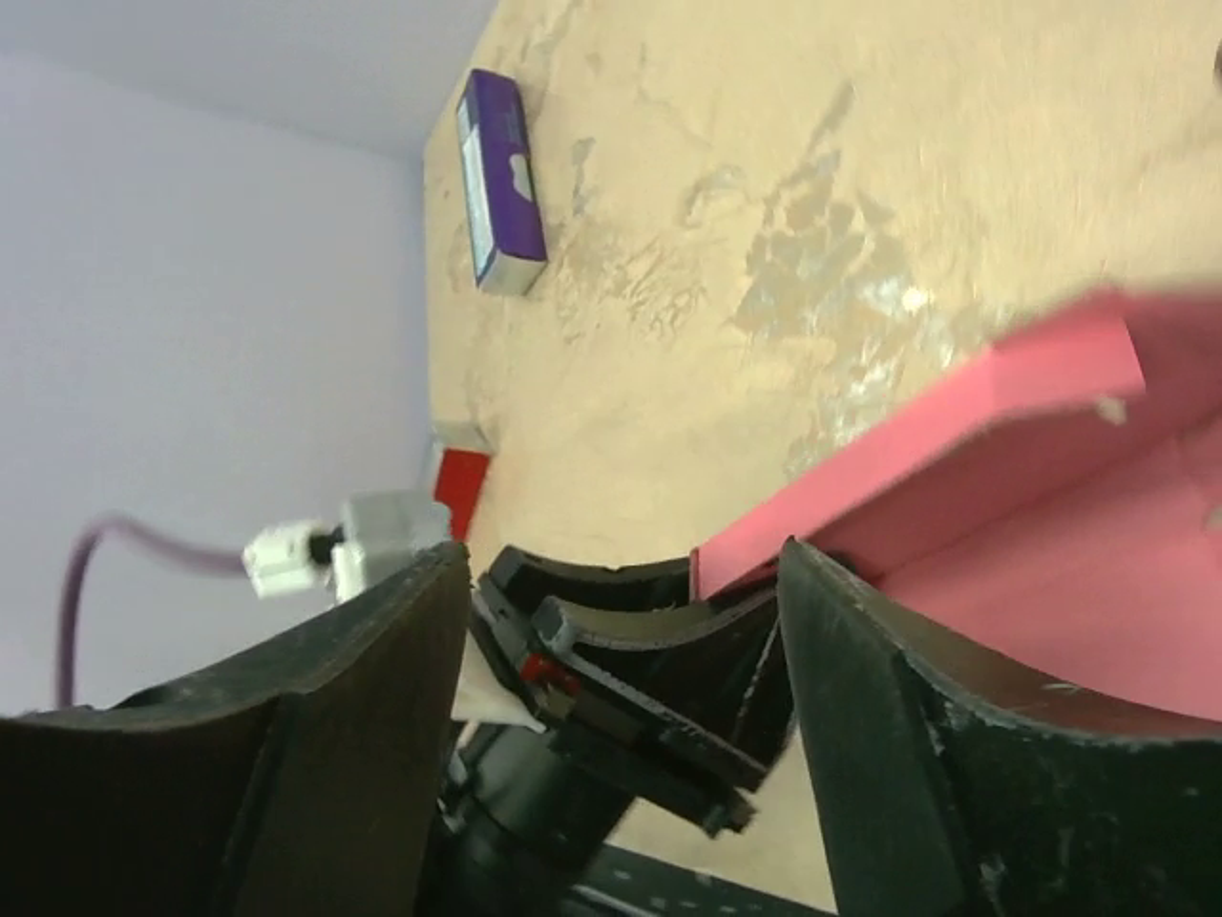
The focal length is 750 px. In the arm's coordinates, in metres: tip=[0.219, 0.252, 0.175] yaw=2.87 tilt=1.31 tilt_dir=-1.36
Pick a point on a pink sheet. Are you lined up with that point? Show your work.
Pink sheet: at (1033, 505)
Spot straight below the gripper: (1080, 569)
Offset right in the image: about -0.012 m
Offset up in the image: about 0.022 m
Image right, in the arm's axes = (cos(yaw), sin(yaw)) = (cos(2.87), sin(2.87)) = (-0.963, 0.268)
Image up, in the arm's axes = (-sin(yaw), cos(yaw)) = (-0.268, -0.963)
Move = offset right * image right + offset up * image up = -0.012 * (-0.963, 0.268) + 0.022 * (-0.268, -0.963) = (0.006, -0.024) m
New position = tip + move = (0.219, 0.252) + (0.006, -0.024) = (0.225, 0.228) m
Distance to move = sqrt(0.006^2 + (-0.024)^2) = 0.025 m
Lined up (within 0.02 m)? 0.025 >= 0.02, so no
